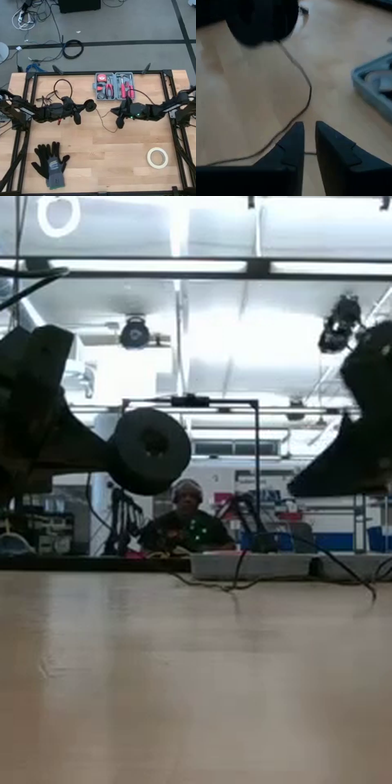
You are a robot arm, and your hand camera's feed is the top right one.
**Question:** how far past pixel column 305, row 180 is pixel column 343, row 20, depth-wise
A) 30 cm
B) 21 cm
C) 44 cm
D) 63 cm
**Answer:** B

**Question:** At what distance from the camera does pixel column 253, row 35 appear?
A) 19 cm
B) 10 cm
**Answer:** A

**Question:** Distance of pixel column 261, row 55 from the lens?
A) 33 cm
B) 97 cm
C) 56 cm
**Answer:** A

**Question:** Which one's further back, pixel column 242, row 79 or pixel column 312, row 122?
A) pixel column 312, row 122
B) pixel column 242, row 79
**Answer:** B

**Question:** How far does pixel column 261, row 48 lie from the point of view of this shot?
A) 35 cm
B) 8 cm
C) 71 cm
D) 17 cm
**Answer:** A

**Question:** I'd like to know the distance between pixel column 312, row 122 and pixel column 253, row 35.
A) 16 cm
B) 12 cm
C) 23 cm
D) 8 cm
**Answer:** B

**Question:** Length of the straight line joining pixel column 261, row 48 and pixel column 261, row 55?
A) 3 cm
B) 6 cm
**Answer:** A

